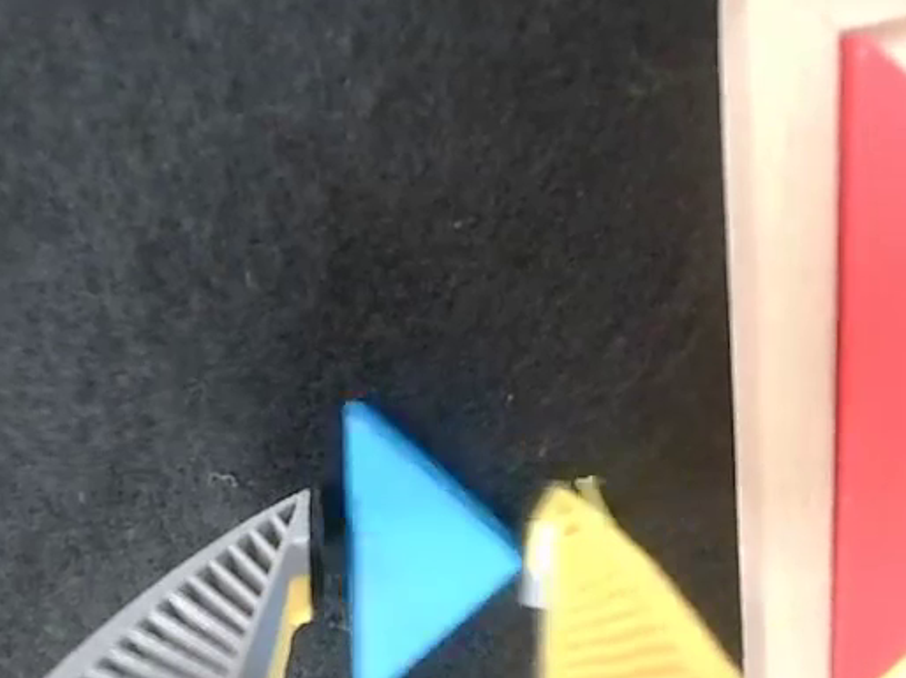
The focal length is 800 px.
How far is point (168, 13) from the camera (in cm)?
9.7
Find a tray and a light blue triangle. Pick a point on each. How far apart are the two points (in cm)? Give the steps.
Tray: pixel (771, 337), depth ~ 10.4 cm
Light blue triangle: pixel (415, 548), depth ~ 11.3 cm
Difference across the image ~ 5.4 cm
Depth difference = 11.3 - 10.4 = 0.9 cm
Total distance = sqrt(difference across the image**2 + depth difference**2) = sqrt(5.4**2 + 0.9**2) = 5.5 cm
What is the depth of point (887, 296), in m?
0.102
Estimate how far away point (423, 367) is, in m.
0.113
